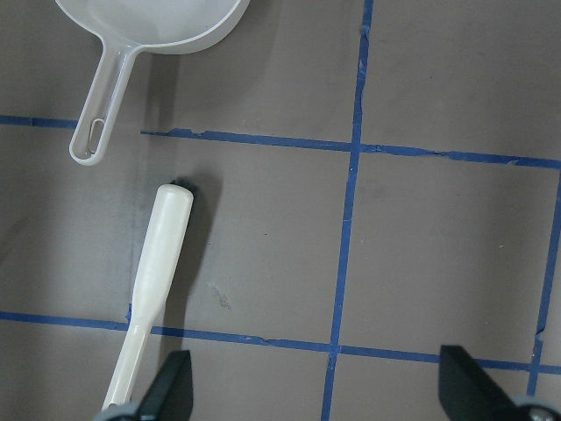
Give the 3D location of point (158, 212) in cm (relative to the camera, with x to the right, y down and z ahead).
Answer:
(-13.0, 0.2, 42.7)

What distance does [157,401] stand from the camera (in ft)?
0.37

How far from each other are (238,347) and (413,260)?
23.0 cm

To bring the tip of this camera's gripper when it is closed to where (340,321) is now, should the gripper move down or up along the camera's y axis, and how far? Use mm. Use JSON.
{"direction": "down", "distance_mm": 73}

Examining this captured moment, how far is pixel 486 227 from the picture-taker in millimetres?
465

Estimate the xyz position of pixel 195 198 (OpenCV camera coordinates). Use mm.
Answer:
(-102, -14, 478)

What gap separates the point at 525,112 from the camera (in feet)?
1.48

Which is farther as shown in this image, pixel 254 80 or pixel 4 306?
pixel 4 306

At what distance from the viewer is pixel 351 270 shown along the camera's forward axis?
476 millimetres

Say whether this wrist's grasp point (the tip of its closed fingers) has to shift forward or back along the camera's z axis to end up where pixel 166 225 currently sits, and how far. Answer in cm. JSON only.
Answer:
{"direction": "forward", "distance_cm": 26.7}

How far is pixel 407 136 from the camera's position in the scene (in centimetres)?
46.0

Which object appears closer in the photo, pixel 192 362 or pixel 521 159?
pixel 521 159

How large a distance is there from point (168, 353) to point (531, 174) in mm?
471

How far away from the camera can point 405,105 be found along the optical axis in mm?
458

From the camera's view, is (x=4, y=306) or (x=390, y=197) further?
(x=4, y=306)

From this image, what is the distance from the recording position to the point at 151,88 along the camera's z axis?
47.0 cm

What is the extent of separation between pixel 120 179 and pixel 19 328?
0.745ft

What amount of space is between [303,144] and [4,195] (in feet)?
1.19

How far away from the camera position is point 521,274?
468mm

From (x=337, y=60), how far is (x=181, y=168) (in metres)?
0.22

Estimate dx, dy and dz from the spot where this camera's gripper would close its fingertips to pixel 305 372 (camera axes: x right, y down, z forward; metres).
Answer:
(0.016, 0.136, 0.328)

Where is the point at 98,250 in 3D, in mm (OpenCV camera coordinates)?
(-220, 48, 488)

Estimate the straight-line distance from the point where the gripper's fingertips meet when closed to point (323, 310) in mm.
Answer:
329

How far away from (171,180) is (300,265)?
181 mm

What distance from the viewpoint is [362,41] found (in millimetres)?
454
